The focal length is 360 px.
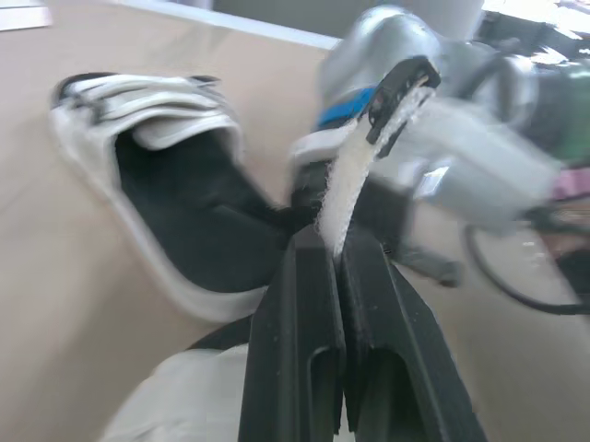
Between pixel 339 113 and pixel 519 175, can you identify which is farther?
pixel 339 113

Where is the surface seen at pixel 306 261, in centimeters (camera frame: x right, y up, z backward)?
(0.2, -0.8, -6.9)

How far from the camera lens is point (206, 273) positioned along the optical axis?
0.610ft

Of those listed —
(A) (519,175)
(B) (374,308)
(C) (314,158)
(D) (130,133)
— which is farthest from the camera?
(D) (130,133)

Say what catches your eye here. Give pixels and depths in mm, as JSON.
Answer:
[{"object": "white strap", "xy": [356, 175], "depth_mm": 75}]

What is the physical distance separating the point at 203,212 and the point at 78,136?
98mm

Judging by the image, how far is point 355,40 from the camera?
0.658 feet

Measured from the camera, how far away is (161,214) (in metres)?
0.213

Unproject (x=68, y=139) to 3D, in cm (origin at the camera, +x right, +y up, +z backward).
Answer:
(-15.5, 5.4, -24.5)

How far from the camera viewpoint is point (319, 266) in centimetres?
6.8

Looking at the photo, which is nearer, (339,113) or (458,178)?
(458,178)

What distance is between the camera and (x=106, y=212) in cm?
25.6

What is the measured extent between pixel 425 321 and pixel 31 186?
11.60 inches

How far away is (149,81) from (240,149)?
0.075 meters

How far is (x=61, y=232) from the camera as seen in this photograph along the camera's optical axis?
23.5cm

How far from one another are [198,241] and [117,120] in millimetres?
92

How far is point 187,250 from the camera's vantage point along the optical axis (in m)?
0.196

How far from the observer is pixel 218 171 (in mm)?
248
